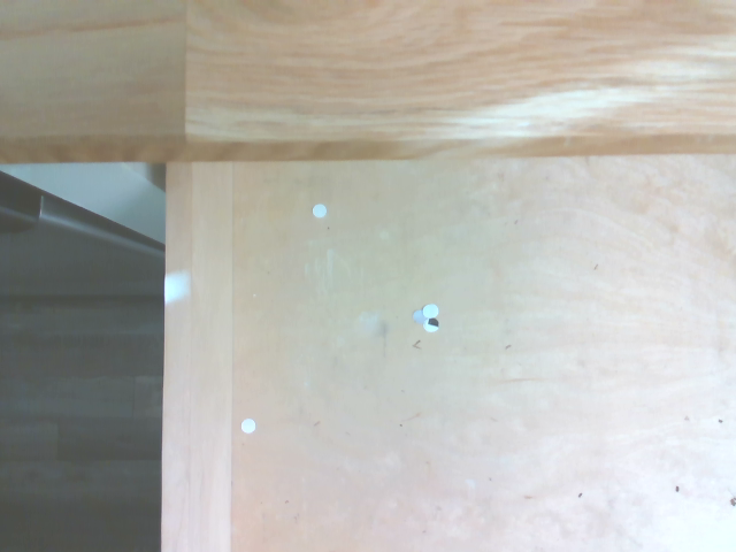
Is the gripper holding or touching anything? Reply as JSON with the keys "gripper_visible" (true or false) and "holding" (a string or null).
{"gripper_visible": false, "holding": null}
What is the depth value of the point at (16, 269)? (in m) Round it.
approx. 1.2 meters
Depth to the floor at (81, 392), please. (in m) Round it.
approx. 1.2 meters
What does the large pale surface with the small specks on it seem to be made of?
Light-coloured wood
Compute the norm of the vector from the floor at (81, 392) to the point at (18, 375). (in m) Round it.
approx. 0.1 meters
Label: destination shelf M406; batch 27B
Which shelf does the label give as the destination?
M406
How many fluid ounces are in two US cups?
16 fluid ounces
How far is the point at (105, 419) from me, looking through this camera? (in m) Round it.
approx. 1.2 meters
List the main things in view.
Pale boards, small white discs, dark specks, grey floor
